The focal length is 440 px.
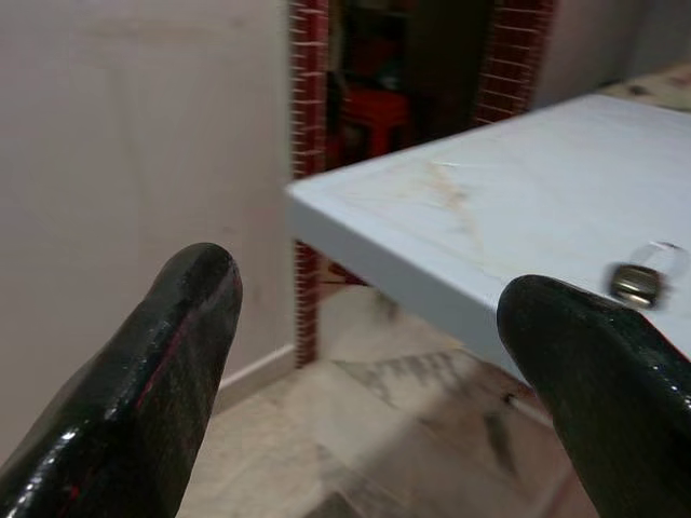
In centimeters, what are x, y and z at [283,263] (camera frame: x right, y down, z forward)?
(-14.5, 1.8, 96.3)

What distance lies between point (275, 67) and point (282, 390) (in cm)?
73.0

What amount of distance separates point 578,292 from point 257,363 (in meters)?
1.021

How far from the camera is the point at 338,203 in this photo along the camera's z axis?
1.267ft

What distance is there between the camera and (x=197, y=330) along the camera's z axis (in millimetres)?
74

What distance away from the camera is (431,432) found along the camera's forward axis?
3.267 ft

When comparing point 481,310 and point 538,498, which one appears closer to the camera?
point 481,310

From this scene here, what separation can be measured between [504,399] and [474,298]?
0.922 metres

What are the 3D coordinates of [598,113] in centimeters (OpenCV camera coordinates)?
(47.4, -27.0, 83.8)

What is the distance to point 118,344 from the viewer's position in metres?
0.064

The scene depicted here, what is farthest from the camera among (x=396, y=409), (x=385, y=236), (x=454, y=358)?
(x=454, y=358)

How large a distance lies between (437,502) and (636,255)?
0.719 metres

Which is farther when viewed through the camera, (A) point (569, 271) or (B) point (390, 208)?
(B) point (390, 208)

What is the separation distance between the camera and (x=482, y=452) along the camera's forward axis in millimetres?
955

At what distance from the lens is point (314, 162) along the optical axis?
0.882 m

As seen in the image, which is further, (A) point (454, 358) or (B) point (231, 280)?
(A) point (454, 358)

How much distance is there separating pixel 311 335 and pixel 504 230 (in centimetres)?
81.3

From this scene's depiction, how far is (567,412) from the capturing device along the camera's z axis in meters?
0.081

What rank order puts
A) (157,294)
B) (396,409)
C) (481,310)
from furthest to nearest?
1. (396,409)
2. (481,310)
3. (157,294)

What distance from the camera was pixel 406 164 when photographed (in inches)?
18.73

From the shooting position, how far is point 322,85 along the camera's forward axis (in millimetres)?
835

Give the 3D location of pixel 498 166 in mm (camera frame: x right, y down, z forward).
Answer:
(164, -98, 487)

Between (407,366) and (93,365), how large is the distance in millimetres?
1158
